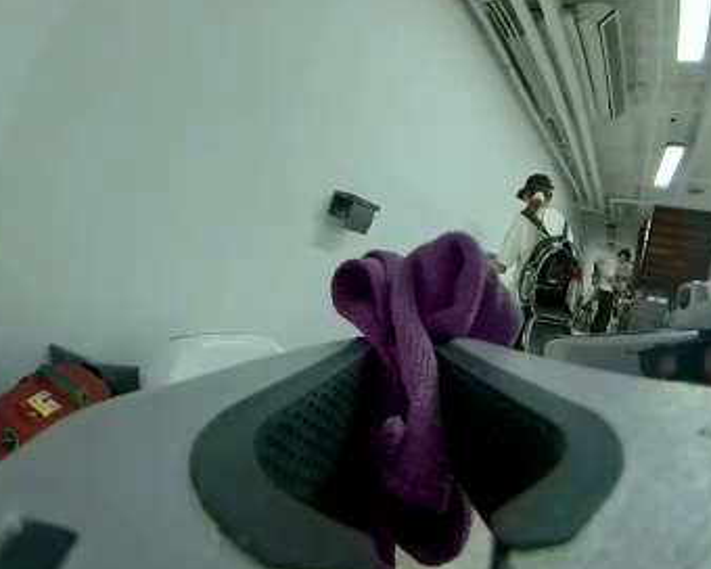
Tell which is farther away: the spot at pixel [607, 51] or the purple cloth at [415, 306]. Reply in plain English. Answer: Of the spot at pixel [607, 51] and the purple cloth at [415, 306], the one with the larger depth is the spot at pixel [607, 51].
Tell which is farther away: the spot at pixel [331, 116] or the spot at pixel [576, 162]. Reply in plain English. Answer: Of the spot at pixel [331, 116] and the spot at pixel [576, 162], the one with the larger depth is the spot at pixel [576, 162].
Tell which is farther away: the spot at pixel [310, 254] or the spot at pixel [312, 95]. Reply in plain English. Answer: Of the spot at pixel [310, 254] and the spot at pixel [312, 95], the one with the larger depth is the spot at pixel [310, 254].
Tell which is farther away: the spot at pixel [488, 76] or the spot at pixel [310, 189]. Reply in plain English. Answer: Of the spot at pixel [488, 76] and the spot at pixel [310, 189], the one with the larger depth is the spot at pixel [488, 76].
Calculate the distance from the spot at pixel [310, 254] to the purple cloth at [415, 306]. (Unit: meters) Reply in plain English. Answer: The direct distance between the spot at pixel [310, 254] and the purple cloth at [415, 306] works out to 1.20 m.
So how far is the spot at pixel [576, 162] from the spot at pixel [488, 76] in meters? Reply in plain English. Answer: In the real scene, the spot at pixel [576, 162] and the spot at pixel [488, 76] are separated by 2.02 m, point to point.
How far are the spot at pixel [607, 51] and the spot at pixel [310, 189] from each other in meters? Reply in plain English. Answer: Going straight from the spot at pixel [607, 51] to the spot at pixel [310, 189] covers 2.29 m.
